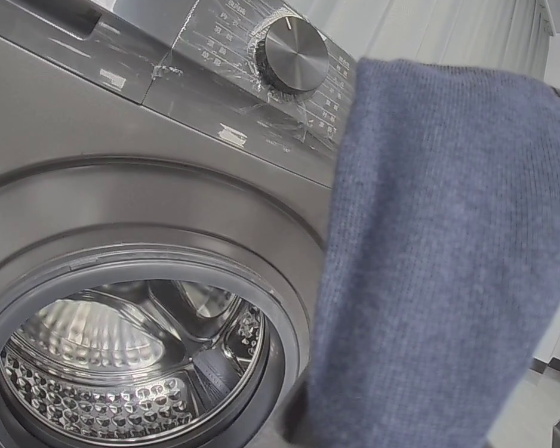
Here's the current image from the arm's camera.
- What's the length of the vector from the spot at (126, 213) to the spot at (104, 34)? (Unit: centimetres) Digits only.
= 12
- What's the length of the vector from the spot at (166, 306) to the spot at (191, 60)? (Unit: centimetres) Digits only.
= 48
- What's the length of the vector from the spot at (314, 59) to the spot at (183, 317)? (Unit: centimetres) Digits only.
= 53
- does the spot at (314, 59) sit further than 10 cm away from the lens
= yes
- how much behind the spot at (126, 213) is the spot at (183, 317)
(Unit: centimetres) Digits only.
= 38
